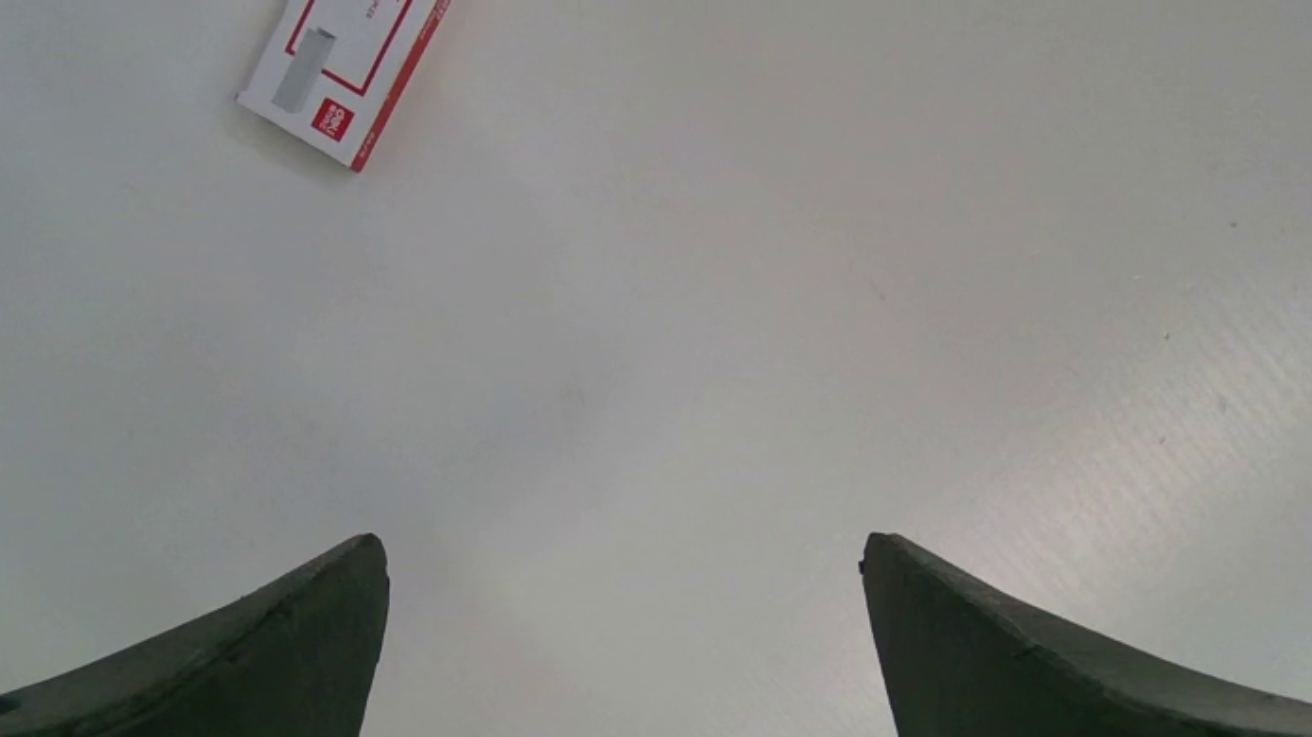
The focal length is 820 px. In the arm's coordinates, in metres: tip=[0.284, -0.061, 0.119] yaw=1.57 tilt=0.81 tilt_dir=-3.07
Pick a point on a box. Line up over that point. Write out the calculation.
Box: at (337, 65)
Where the gripper would land: (653, 488)
Error right in the picture ≈ -0.094 m
Error up in the picture ≈ 0.128 m
Picture right, in the arm's axes = (cos(yaw), sin(yaw)) = (cos(1.57), sin(1.57)) = (0.001, 1.000)
Picture up, in the arm's axes = (-sin(yaw), cos(yaw)) = (-1.000, 0.001)
Move = error right × picture right + error up × picture up = -0.094 × (0.001, 1.000) + 0.128 × (-1.000, 0.001) = (-0.128, -0.094) m
Goal = tip + move = (0.284, -0.061) + (-0.128, -0.094) = (0.156, -0.155) m
Length of the move = √((-0.128)² + (-0.094)²) = 0.159 m
Lined up to begin with (within 0.02 m)? 0.159 ≥ 0.02, so no
